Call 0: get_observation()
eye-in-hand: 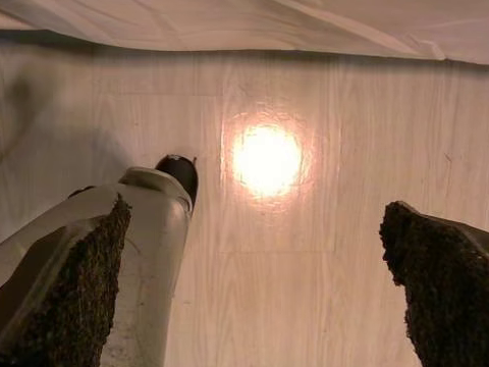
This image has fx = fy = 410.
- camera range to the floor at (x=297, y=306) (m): 0.686
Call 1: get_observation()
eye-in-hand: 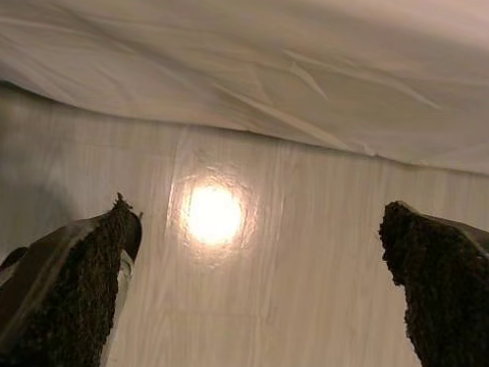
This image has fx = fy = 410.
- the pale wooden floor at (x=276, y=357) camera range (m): 0.701
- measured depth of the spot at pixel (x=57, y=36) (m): 0.261
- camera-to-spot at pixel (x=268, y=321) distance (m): 0.695
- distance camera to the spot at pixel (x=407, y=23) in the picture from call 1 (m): 0.229
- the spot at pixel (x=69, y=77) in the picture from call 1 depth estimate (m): 0.325
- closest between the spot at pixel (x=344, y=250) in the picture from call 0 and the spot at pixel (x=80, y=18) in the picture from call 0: spot at pixel (x=80, y=18) in the picture from call 0
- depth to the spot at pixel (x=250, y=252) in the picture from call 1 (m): 0.682
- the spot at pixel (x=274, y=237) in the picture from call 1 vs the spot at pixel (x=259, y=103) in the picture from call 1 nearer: spot at pixel (x=259, y=103) in the picture from call 1
